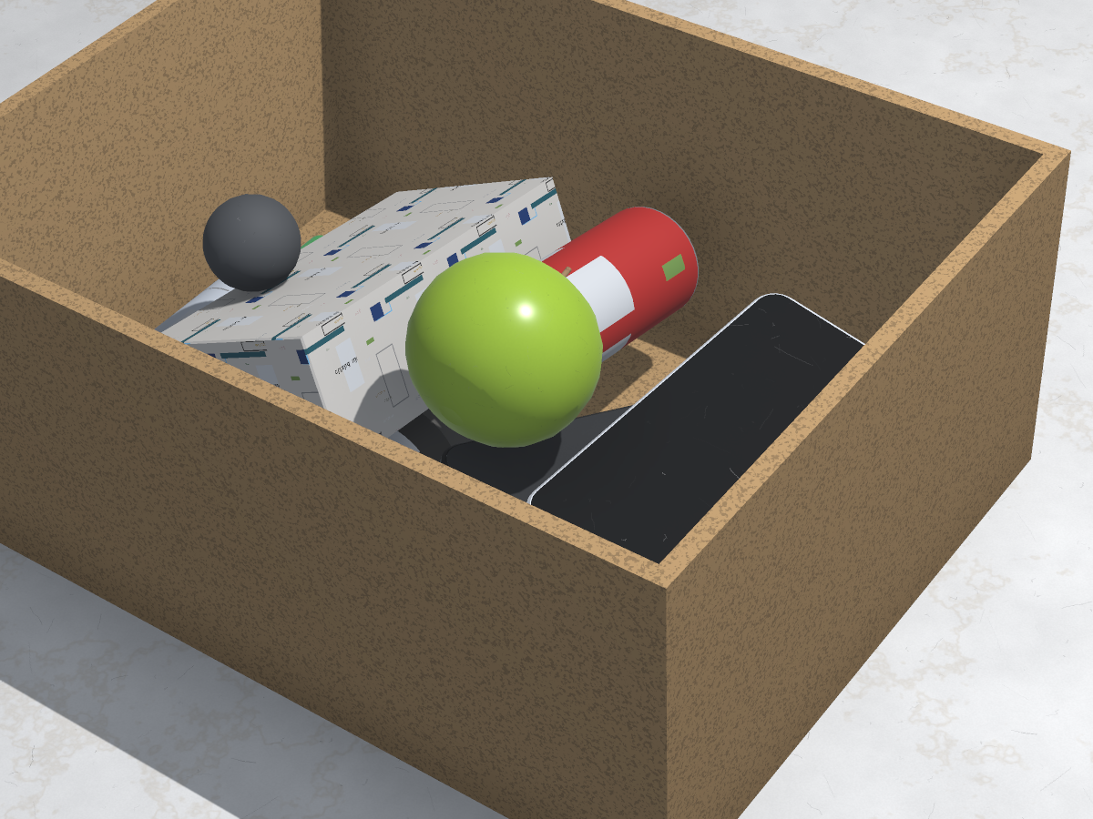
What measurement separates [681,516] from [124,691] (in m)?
0.247

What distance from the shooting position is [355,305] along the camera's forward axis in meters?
0.989

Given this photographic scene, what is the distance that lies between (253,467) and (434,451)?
149 millimetres

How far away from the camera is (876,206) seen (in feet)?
3.416

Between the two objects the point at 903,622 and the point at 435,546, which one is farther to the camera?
the point at 903,622

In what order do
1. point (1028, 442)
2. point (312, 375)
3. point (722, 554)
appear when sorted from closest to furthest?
point (722, 554) → point (312, 375) → point (1028, 442)

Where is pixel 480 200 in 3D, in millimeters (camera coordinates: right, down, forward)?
(-30, -95, 1090)

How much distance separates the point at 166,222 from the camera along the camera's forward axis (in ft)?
3.735

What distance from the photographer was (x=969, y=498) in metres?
1.029

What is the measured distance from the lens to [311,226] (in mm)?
1233

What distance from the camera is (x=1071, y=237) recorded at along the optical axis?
1208 millimetres

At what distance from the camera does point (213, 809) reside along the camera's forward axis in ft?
3.106

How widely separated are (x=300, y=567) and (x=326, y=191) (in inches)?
14.19

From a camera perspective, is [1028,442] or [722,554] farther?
[1028,442]

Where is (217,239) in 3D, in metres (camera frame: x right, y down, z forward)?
(-0.142, -0.073, 1.028)

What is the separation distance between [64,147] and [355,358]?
179 millimetres

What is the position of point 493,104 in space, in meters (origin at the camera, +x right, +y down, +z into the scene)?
(-0.026, -0.147, 1.152)

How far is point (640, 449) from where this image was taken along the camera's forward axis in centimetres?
97.0

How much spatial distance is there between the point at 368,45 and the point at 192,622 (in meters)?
0.330

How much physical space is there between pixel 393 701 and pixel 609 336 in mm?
198

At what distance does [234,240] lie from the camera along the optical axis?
1024mm

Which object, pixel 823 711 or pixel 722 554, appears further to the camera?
pixel 823 711

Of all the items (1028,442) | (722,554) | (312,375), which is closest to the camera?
(722,554)
